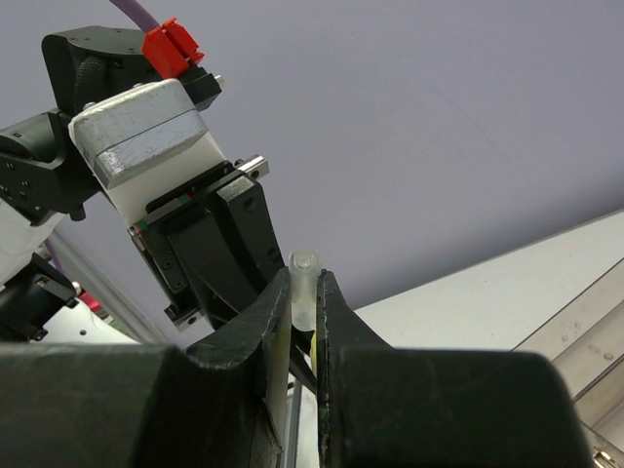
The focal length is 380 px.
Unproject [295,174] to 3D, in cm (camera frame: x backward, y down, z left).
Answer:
(-62.1, -9.4, 3.8)

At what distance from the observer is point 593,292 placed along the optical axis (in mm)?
446

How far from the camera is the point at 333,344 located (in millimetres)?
78

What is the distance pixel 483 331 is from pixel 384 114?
13.56 inches

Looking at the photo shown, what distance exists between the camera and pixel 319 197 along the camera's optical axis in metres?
0.642

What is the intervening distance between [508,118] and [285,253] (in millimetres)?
424

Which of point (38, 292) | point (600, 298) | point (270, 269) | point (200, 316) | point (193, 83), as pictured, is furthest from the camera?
point (600, 298)

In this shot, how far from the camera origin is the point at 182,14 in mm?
497

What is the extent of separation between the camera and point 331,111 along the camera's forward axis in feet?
1.871

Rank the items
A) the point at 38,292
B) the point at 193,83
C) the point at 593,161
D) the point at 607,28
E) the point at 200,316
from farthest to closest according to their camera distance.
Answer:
the point at 593,161
the point at 607,28
the point at 38,292
the point at 200,316
the point at 193,83

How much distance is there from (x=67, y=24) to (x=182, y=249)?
1.673ft

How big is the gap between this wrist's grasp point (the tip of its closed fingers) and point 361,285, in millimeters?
588

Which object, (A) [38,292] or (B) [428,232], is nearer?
(A) [38,292]

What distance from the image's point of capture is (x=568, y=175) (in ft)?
2.027

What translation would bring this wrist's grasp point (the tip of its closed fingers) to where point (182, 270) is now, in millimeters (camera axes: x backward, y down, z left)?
(-50, 2, 66)

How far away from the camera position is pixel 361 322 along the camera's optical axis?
0.303 ft

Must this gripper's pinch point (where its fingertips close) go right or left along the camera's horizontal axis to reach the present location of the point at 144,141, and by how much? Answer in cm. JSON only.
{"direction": "left", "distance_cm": 5.9}

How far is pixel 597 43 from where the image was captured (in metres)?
0.525

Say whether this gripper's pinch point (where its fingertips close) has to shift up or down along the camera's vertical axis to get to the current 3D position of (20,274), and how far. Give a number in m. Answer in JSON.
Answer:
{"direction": "down", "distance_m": 0.027}

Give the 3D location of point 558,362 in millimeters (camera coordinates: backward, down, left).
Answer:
(-448, 154, -282)

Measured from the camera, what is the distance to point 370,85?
55.4cm

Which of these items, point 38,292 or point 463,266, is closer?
point 38,292

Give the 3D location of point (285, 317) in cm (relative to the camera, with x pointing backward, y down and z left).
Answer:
(-9.6, 2.1, 0.9)

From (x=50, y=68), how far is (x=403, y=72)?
44.9 cm

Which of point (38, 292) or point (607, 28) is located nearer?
point (38, 292)

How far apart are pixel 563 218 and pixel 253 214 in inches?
25.37

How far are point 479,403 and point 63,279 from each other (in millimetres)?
513
